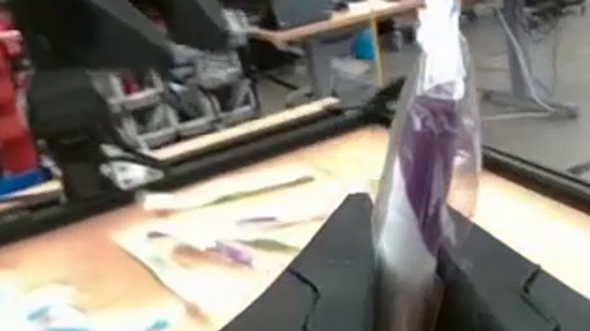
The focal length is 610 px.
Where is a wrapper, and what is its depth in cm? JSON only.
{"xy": [431, 161], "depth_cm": 7.7}
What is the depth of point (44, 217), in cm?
64.4
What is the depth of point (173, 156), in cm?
76.1
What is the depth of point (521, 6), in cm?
304.0
